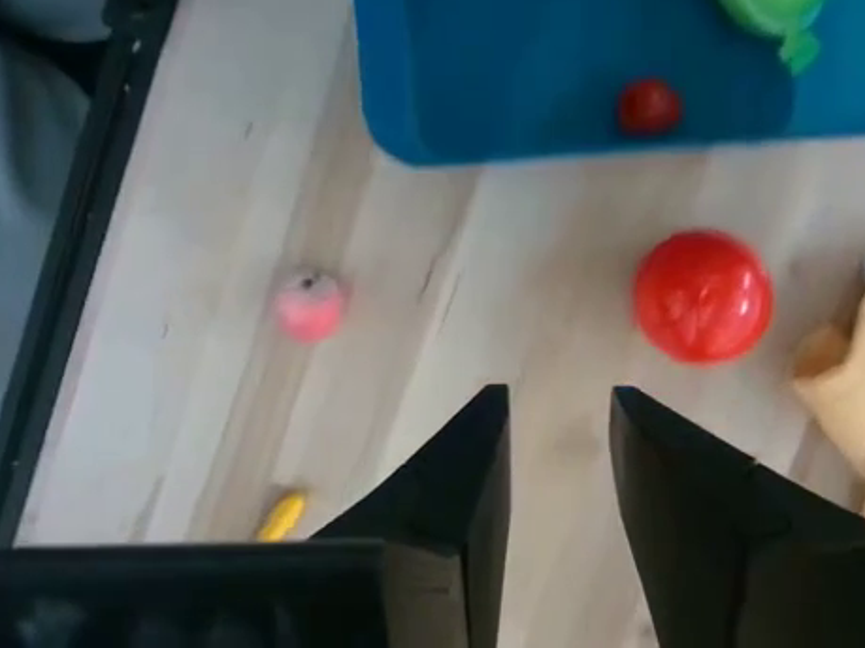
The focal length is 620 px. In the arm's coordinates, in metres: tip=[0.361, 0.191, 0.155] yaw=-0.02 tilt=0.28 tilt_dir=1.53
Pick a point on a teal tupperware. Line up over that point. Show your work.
Teal tupperware: pixel (485, 64)
Spot straight below the gripper: (537, 321)
Gap right in the image ≈ -0.022 m
Gap up in the image ≈ 0.108 m
Image right, in the arm's axes = (cos(yaw), sin(yaw)) = (cos(-0.02), sin(-0.02)) = (1.000, -0.020)
Image up, in the arm's axes = (-sin(yaw), cos(yaw)) = (0.020, 1.000)
Move = gap right · image right + gap up · image up = -0.022 · (1.000, -0.020) + 0.108 · (0.020, 1.000) = (-0.020, 0.108) m
New position = tip + move = (0.361, 0.191) + (-0.020, 0.108) = (0.341, 0.299) m
Distance to move = √((-0.020)² + 0.108²) = 0.110 m
Lined up before the move (within 0.02 m)? 0.110 ≥ 0.02, so no
